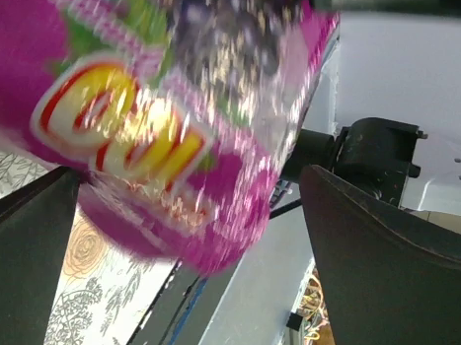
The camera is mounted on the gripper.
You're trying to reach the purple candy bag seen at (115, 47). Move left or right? left
